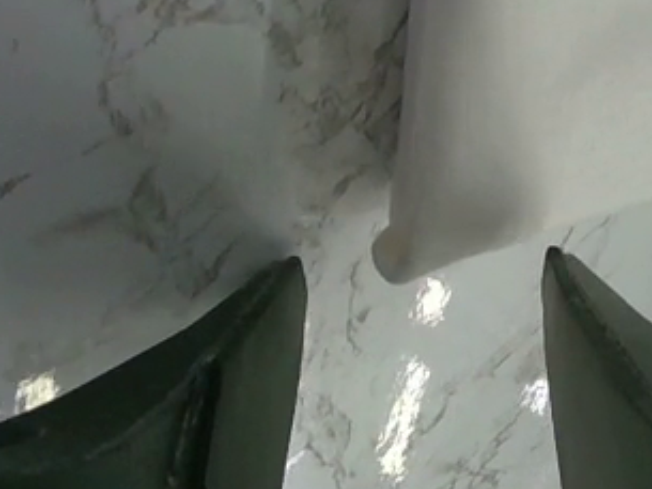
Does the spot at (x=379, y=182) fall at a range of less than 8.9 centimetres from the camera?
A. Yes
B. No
B.
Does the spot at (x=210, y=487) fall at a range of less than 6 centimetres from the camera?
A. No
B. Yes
A.
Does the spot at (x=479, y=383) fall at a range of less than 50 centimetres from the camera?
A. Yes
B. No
A.
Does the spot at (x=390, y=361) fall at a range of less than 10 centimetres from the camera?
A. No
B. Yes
A.
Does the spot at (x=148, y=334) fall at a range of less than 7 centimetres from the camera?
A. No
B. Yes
A.
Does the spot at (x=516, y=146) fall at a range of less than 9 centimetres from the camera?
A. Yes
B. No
B.
